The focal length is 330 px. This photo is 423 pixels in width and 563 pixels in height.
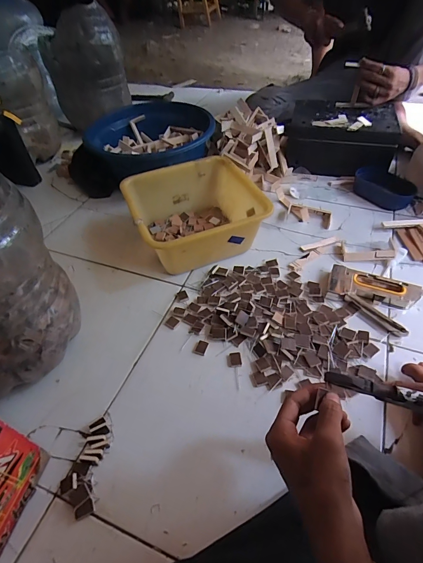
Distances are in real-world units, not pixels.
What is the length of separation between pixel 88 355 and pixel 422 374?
21.19 inches

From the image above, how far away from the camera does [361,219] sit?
795 millimetres

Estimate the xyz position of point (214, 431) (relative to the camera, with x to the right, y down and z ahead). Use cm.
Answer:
(0.5, 22.3, 48.3)

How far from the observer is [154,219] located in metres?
0.82

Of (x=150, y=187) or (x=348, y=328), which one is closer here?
(x=348, y=328)

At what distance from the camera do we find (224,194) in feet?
2.69

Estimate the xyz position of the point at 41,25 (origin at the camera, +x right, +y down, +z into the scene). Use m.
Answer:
(-0.590, -0.886, 1.126)

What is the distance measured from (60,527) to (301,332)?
0.44m

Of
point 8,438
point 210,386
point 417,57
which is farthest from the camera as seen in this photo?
point 417,57

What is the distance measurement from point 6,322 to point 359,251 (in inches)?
26.44

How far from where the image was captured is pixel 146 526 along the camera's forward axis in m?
0.40

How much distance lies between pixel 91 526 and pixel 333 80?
1275 millimetres

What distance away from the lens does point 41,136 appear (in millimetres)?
1004

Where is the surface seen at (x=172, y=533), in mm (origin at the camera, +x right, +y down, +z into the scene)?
(-48, 308, 398)

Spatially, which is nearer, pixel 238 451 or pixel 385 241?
pixel 238 451

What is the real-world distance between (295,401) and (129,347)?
336 millimetres

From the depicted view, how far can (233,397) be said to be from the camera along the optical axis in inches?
20.23

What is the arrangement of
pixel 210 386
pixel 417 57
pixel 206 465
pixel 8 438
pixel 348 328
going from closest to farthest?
pixel 8 438 < pixel 206 465 < pixel 210 386 < pixel 348 328 < pixel 417 57

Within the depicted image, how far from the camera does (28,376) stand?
1.604 ft

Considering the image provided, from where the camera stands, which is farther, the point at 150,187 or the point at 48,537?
the point at 150,187

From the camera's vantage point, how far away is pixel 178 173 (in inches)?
30.64

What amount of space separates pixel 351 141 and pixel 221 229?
48.9 cm

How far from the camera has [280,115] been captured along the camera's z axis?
1.04 meters
